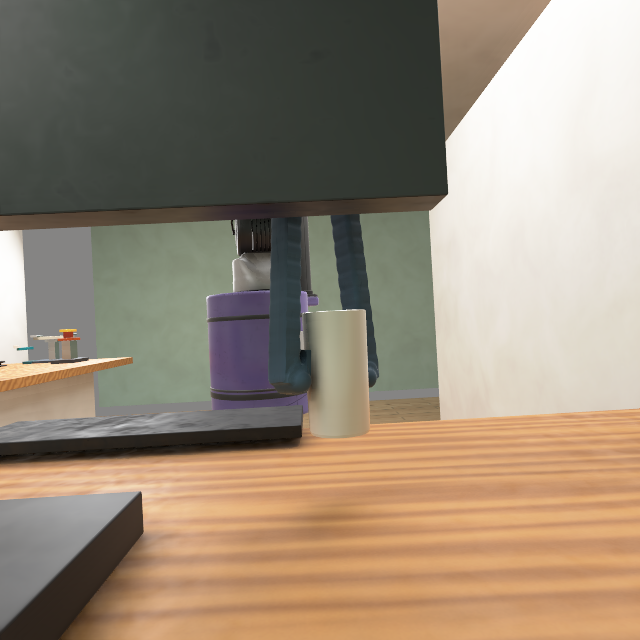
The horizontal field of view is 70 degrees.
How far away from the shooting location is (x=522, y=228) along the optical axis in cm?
174.9

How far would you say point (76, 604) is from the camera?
0.305 meters

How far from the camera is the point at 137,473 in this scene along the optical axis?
616mm

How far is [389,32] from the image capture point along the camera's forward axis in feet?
1.382

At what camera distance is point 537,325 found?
5.491 ft

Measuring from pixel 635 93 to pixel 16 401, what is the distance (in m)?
2.887

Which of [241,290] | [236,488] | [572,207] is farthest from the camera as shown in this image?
[572,207]

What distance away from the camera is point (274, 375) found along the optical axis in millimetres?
472

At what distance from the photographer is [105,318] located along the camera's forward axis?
6118mm

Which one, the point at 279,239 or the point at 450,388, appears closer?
the point at 279,239

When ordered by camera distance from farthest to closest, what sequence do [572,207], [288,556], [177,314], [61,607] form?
1. [177,314]
2. [572,207]
3. [288,556]
4. [61,607]

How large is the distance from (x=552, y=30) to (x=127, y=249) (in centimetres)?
572.8

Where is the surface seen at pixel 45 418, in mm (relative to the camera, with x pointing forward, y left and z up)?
(2675, 1604, -576)

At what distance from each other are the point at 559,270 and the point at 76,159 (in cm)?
149.0

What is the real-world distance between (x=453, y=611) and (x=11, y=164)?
502 mm

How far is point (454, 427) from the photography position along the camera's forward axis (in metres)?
0.778

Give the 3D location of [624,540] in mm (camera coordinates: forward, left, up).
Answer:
(369, -246, -178)

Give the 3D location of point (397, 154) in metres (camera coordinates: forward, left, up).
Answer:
(0.420, -0.071, 0.152)

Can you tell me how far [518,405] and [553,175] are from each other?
0.897m

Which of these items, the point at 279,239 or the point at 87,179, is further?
the point at 279,239

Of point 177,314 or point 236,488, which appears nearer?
point 236,488

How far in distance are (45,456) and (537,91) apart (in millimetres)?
1782

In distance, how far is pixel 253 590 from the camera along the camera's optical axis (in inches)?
12.87
